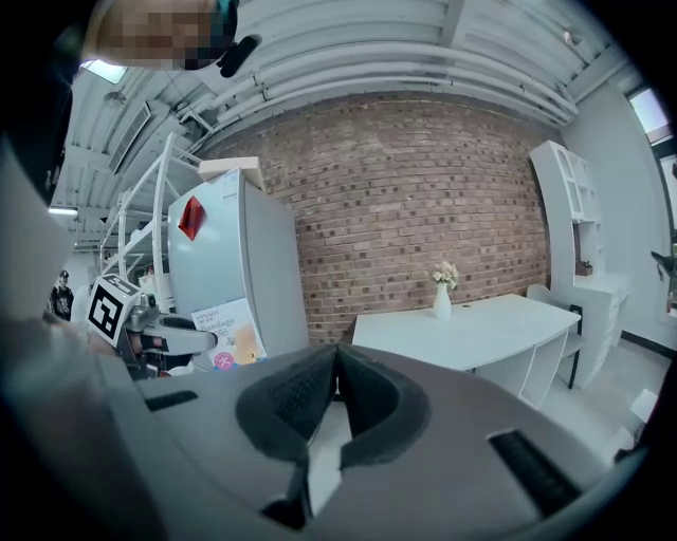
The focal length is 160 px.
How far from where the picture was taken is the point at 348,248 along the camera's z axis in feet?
3.373

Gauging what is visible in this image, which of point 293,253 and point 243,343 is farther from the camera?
point 293,253

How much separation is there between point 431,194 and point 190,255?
134.0cm

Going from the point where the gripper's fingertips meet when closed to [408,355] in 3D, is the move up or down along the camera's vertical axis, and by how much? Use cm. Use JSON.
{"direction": "down", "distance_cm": 27.9}

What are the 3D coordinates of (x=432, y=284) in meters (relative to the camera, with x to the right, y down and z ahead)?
(0.611, 0.105, 0.958)

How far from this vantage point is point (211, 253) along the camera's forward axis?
1.622 feet

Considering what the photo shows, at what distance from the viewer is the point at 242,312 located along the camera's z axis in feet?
0.682

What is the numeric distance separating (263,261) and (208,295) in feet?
0.835

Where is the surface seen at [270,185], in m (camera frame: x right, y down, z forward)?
(-0.517, -0.631, 1.080)

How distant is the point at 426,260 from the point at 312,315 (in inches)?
33.74

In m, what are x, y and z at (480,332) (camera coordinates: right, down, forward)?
(0.635, 0.285, 0.548)

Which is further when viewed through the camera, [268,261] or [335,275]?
[335,275]

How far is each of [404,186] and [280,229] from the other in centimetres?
81.7

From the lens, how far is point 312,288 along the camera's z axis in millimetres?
1087

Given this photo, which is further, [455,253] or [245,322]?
[455,253]

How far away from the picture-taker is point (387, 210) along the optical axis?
968 mm

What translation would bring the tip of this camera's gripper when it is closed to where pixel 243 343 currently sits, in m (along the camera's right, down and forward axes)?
(-0.132, 0.058, 0.096)

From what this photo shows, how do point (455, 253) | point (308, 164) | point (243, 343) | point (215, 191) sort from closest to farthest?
1. point (243, 343)
2. point (215, 191)
3. point (455, 253)
4. point (308, 164)

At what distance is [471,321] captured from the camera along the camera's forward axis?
66.3 cm

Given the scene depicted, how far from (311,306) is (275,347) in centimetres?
48.7

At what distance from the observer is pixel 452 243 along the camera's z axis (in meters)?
0.916

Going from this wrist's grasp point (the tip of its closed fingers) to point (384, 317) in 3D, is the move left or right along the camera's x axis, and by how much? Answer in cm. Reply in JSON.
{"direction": "right", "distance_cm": 28.8}

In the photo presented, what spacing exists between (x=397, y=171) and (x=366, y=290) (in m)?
0.817

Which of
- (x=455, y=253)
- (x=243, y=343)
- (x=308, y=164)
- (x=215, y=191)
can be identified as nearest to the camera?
(x=243, y=343)

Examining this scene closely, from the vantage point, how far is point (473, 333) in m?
0.560

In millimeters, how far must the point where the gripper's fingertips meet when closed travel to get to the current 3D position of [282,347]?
708

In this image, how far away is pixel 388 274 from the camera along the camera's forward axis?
1.000 metres
